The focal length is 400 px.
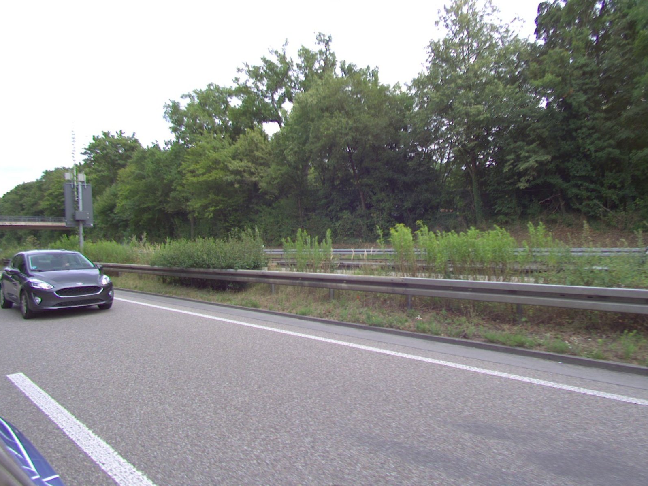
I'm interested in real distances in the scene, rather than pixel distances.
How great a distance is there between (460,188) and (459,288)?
24387mm

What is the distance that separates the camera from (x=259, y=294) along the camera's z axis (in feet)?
34.3

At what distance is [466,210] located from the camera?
26.3 m

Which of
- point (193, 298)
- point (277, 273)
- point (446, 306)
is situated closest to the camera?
point (446, 306)

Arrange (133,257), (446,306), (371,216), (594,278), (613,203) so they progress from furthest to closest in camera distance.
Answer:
(371,216) → (613,203) → (133,257) → (446,306) → (594,278)

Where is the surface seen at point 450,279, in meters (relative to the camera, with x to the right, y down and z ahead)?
(2.23, 0.63, 7.00)

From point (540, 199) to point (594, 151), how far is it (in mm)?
4992

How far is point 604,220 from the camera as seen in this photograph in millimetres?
20973

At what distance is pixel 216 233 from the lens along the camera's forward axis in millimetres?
43085

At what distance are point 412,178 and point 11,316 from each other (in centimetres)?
2349

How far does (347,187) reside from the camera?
110ft

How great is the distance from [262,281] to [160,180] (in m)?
40.4

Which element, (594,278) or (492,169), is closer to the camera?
(594,278)

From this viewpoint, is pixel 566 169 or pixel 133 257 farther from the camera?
pixel 566 169

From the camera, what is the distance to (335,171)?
2958 centimetres

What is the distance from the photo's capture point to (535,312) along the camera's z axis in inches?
246

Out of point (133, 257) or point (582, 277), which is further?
point (133, 257)

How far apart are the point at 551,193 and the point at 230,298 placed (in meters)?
22.8

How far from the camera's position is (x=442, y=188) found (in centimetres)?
2763

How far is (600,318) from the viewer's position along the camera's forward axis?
224 inches

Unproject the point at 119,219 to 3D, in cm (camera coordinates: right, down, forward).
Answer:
(-3024, -342, 6100)

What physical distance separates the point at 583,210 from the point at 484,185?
6888 mm

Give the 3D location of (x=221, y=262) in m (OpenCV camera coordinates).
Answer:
(-2.85, 0.52, 11.35)
